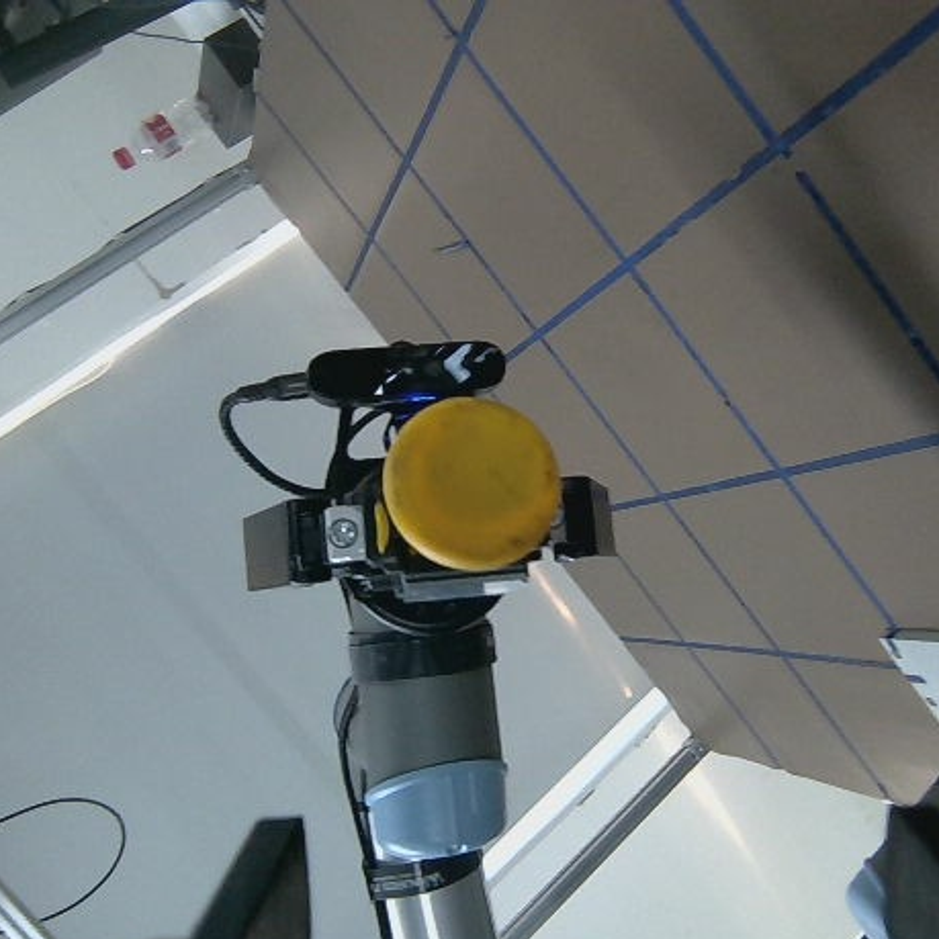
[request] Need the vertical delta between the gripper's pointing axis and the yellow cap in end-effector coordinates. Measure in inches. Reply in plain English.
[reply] 1.8 inches up in the wrist view.
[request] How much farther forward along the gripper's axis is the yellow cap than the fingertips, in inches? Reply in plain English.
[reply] 5.7 inches or so.
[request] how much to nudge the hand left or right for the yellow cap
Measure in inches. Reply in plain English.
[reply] 1.1 inches left, more or less.
